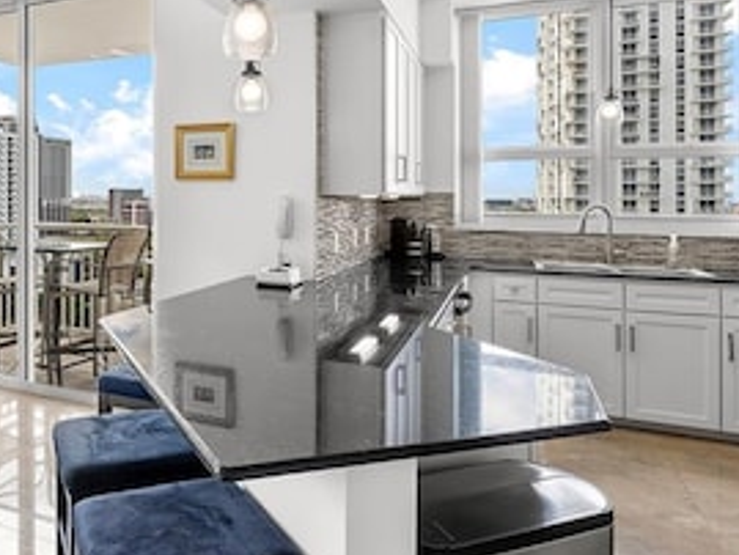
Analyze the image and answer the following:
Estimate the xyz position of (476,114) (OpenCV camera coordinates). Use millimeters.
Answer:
(655, -1114, 5102)

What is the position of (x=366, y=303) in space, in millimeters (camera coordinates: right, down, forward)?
(-39, 89, 2722)

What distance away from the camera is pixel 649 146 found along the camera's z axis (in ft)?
16.2

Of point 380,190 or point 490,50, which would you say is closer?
point 380,190

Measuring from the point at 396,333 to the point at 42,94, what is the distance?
337 cm

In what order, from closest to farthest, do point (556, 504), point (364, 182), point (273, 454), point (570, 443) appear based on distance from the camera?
point (273, 454) < point (556, 504) < point (364, 182) < point (570, 443)

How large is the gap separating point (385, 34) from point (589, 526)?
2575 mm

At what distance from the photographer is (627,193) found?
5.01 metres

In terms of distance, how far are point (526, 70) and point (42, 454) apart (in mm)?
3837

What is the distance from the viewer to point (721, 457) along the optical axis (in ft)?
13.7

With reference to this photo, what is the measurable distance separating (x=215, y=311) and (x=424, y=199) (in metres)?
2.97

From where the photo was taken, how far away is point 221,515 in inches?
56.5

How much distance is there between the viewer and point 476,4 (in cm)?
489

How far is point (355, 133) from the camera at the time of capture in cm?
348

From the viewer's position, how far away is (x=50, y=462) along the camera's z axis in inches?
128

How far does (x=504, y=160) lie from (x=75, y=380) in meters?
3.19

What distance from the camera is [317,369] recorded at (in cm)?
163

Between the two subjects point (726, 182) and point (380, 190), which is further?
point (726, 182)

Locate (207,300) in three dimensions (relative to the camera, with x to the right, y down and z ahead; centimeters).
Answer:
(-60, 8, 256)

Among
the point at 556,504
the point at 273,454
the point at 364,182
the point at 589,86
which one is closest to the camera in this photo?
the point at 273,454

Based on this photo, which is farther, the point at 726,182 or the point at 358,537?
the point at 726,182

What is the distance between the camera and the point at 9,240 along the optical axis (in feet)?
14.6

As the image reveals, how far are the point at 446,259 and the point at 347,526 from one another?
3860mm
